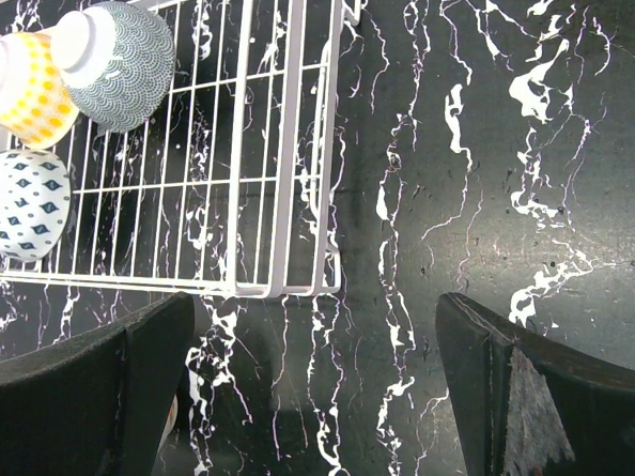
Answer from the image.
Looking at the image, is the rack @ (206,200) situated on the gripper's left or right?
left
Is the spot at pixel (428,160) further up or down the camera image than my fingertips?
up
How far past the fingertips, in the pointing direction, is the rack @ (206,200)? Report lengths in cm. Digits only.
21
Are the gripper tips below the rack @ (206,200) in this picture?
yes
